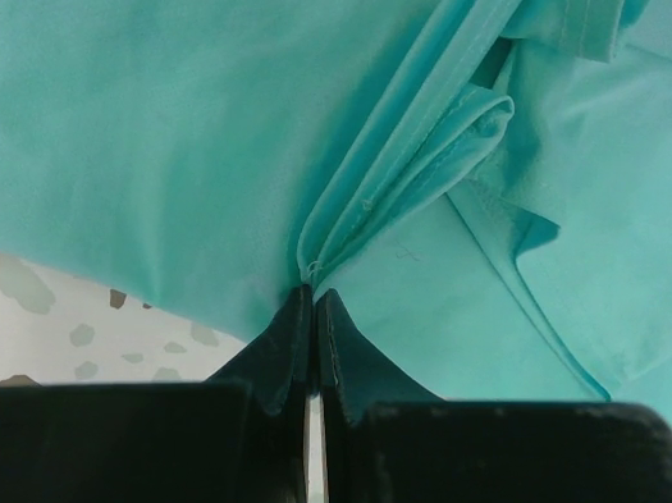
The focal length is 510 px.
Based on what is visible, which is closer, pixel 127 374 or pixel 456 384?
pixel 127 374

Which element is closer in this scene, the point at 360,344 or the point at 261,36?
the point at 360,344

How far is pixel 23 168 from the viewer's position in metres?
0.156

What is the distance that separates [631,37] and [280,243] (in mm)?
141

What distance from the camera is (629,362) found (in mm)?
229

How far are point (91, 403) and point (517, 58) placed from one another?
0.162 metres

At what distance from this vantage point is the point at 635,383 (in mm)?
237

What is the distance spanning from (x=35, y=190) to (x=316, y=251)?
94 mm

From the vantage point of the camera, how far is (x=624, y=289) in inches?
8.59

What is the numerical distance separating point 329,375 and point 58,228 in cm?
12.7

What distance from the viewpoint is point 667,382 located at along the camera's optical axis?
0.241 m

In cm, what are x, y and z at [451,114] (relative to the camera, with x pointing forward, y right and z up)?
(15.1, 3.4, 4.1)

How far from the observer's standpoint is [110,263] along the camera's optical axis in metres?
0.174

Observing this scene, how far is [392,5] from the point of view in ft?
0.510

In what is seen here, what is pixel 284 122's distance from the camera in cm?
16.6

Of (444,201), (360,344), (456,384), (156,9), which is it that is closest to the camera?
(360,344)

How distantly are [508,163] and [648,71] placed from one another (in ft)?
0.221

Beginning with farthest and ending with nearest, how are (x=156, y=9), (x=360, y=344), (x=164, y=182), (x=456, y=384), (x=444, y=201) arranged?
1. (x=456, y=384)
2. (x=444, y=201)
3. (x=164, y=182)
4. (x=156, y=9)
5. (x=360, y=344)

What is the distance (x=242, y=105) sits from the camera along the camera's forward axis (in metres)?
0.163

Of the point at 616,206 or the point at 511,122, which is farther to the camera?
the point at 616,206

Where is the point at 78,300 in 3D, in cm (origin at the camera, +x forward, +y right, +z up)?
(18.9, -9.8, -1.9)

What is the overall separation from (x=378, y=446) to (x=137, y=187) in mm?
155

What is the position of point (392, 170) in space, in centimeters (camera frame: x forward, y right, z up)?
(15.4, 1.7, 2.5)
